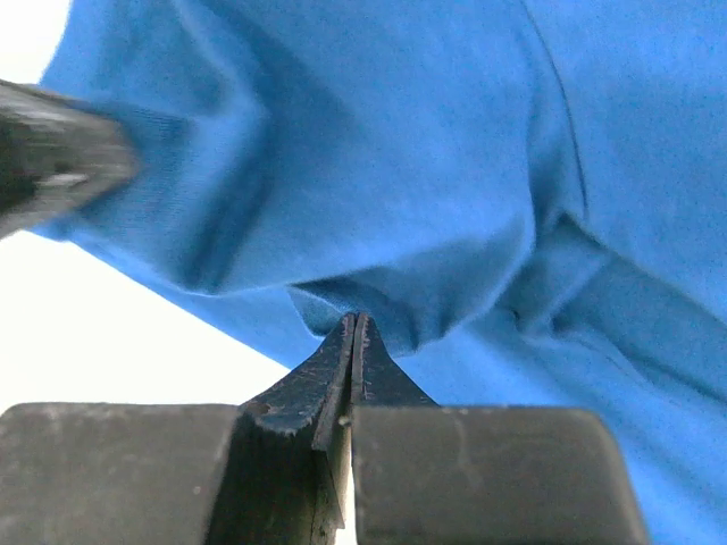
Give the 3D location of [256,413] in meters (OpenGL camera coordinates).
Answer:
(-0.018, -0.023, -0.071)

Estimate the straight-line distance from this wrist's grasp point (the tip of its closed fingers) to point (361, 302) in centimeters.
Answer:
2.9

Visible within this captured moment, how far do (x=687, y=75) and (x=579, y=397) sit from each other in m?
0.128

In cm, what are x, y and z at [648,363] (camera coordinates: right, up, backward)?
(11.4, -3.9, -18.4)

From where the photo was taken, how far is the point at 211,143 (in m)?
0.166

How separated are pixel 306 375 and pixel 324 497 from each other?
0.033m

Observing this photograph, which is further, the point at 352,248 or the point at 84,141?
the point at 352,248

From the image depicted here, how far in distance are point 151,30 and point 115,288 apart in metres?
0.133

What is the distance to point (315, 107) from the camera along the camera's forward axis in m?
0.165

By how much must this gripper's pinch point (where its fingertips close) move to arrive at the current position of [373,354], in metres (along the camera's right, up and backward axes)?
(0.005, -0.002, 0.042)

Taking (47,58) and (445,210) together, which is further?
(47,58)

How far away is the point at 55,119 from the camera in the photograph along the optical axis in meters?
0.095

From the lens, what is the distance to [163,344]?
0.806 ft

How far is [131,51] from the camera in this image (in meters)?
0.175

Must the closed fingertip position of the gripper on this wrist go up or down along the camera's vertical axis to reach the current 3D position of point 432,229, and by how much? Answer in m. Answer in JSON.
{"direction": "up", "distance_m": 0.033}

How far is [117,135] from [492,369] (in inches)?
6.21

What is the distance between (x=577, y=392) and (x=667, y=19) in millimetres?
140

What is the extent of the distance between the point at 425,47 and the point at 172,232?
0.381 ft

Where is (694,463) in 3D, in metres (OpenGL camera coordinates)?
(0.142, -0.086, -0.195)

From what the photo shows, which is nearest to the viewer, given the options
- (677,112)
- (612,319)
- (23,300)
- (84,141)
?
(84,141)

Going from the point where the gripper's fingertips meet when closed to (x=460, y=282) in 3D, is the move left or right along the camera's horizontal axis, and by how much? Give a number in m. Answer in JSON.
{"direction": "right", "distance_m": 0.039}

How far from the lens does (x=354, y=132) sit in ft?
0.534

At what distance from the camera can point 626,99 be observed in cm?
14.4

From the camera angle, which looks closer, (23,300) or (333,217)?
(333,217)

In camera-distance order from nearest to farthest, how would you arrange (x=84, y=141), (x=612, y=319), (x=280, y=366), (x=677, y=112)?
(x=84, y=141) → (x=677, y=112) → (x=612, y=319) → (x=280, y=366)

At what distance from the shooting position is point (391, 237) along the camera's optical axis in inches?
6.54

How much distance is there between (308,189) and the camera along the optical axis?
0.170m
